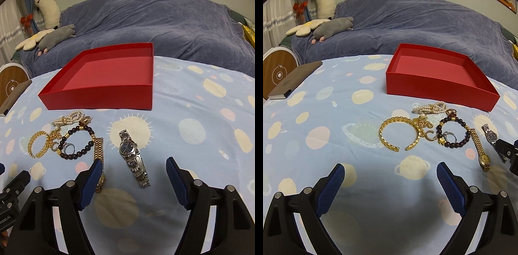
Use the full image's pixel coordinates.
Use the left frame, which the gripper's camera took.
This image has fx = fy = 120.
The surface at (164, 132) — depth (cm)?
16.7
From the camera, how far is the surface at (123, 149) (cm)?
15.8
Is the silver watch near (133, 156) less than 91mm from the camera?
No
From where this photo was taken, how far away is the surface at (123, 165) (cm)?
14.8
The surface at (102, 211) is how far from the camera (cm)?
11.4
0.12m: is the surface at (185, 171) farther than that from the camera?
No
